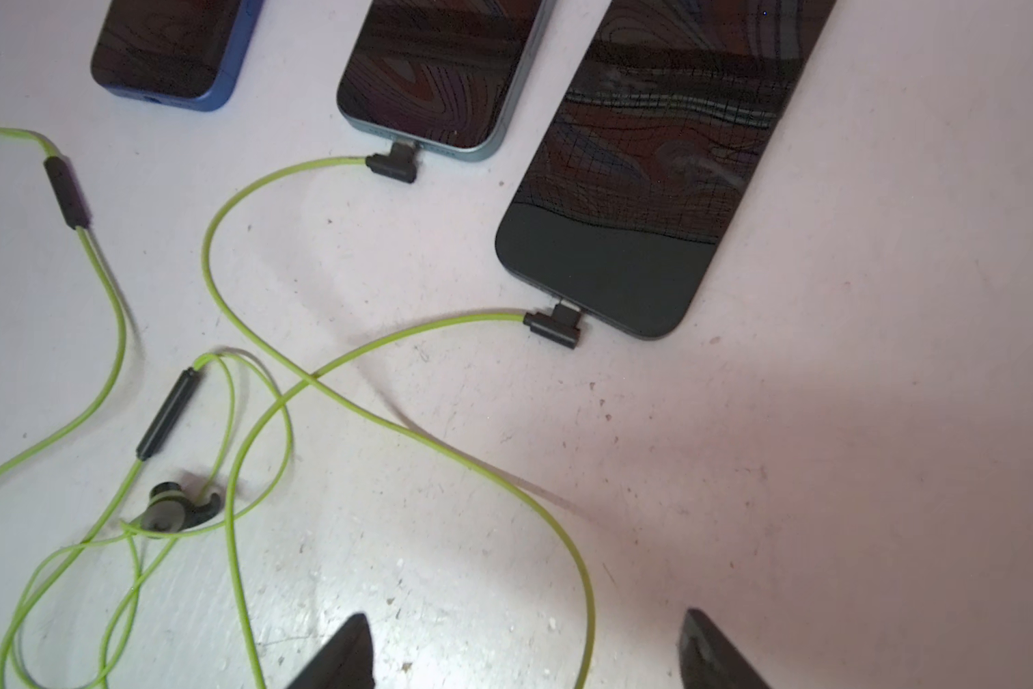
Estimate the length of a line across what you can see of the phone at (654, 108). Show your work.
Real span ≈ 7.2 cm
Edge pixels: (577, 71), (758, 159)
Span in pixels = √((758 − 577)² + (159 − 71)²) = 201 px
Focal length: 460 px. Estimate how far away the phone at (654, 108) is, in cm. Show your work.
Depth = focal length × real span / span in pixels = 460 × 7.2 / 201 = 16.5 cm
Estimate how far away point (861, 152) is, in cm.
15.5
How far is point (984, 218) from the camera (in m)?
0.146
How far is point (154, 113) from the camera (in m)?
0.207
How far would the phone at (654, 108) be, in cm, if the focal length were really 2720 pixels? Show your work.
Depth = focal length × real span / span in pixels = 2720 × 7.2 / 201 = 97.4 cm
